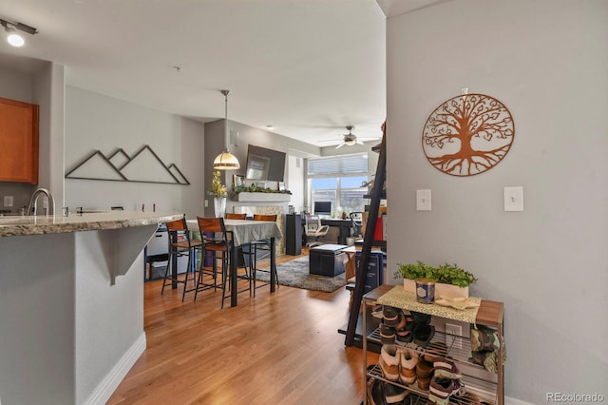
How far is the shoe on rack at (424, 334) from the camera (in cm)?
163.1
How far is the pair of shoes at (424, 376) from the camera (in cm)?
150.5
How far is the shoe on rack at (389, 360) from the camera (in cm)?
156.3
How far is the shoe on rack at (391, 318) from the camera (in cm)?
163.3
